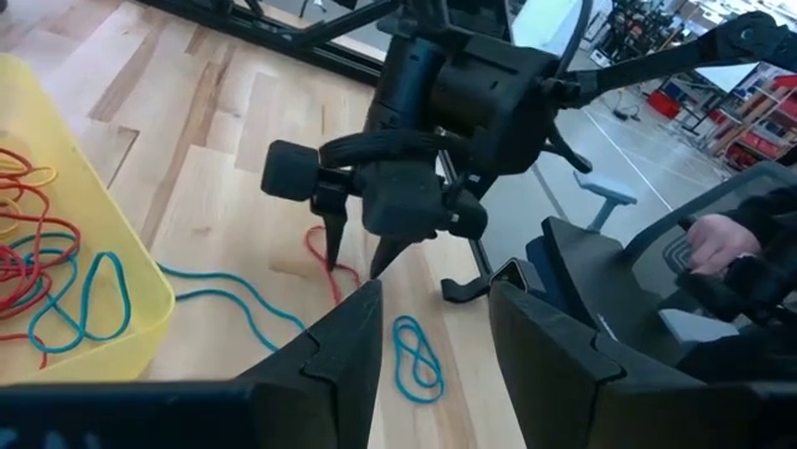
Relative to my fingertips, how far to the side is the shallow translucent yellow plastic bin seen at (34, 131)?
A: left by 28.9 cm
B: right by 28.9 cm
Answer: A
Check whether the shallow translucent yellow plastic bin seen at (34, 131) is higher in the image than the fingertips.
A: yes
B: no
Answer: A
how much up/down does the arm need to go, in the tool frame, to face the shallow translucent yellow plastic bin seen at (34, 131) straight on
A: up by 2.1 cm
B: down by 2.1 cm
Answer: A
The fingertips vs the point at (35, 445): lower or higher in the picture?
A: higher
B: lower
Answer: A
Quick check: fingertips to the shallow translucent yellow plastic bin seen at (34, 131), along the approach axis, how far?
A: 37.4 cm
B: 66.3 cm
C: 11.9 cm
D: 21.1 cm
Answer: D
